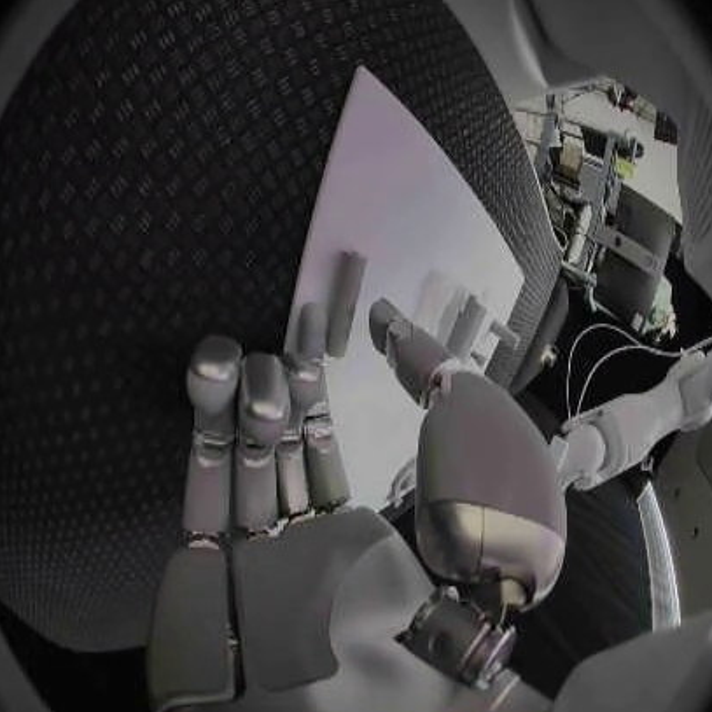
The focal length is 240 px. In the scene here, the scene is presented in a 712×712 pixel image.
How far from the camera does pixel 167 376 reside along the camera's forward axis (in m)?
0.097

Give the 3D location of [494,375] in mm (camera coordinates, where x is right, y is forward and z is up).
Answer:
(287, 439, -29)

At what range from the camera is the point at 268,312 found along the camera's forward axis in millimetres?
119

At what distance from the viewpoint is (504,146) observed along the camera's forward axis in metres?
0.170

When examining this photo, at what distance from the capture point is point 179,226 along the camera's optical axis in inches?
3.03

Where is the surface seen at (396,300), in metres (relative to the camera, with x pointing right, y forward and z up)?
(0.029, 0.167, 0.032)

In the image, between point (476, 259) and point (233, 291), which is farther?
point (476, 259)

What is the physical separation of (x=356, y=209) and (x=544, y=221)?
0.407 meters

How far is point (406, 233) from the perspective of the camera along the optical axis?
14.6 cm

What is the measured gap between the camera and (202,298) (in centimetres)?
9.5

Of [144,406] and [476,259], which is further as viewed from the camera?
[476,259]

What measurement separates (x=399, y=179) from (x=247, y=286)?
9.9 centimetres

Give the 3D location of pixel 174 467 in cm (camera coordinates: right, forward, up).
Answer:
(-11.7, 11.6, -5.6)

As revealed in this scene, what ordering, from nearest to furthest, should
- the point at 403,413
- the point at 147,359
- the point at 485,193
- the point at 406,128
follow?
the point at 147,359 → the point at 406,128 → the point at 485,193 → the point at 403,413

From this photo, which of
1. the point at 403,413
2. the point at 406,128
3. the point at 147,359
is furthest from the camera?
the point at 403,413

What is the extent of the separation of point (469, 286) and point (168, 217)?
244mm

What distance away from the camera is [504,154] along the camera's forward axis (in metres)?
0.175

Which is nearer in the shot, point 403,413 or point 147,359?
point 147,359

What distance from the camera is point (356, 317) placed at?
0.151 meters

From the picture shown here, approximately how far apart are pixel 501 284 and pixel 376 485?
0.903 ft

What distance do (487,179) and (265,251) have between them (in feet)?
0.651

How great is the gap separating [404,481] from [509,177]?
0.355 metres

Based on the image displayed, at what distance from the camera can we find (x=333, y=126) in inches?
3.75
